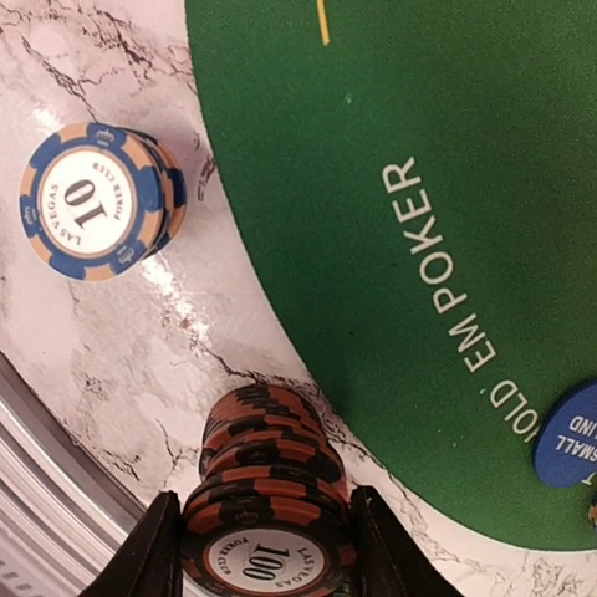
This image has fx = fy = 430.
Query: whats the distance gripper tips -> the red-black striped poker chip @ x=244, y=546
Result: 0.014 m away.
Query: how far forward must the claw go to be level with the round blue small-blind button @ x=585, y=429
Result: 0.029 m more.
Query: Sideways move to line up with the round blue small-blind button @ x=585, y=429, please.
Result: 0.124 m right, roughly.
